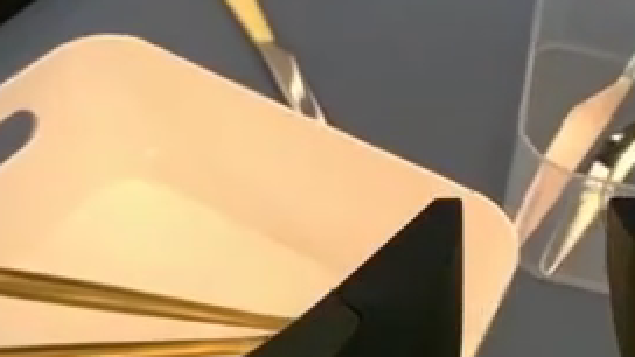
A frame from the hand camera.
- Which one is more distant from the lens: the surface at (477,8) or the surface at (225,169)? Use a full sentence.
- Of the surface at (477,8) and the surface at (225,169), the one farther from the camera is the surface at (477,8).
- Pick the farther one: the surface at (547,171) or the surface at (353,99). Use a full sentence.
- Ranking the surface at (547,171) and the surface at (353,99) by depth, the farther comes out as the surface at (353,99).
- The surface at (524,143) is how far from the camera? No need to be exact. Tell me briefly.
- The surface at (524,143) is at a depth of 29 cm.
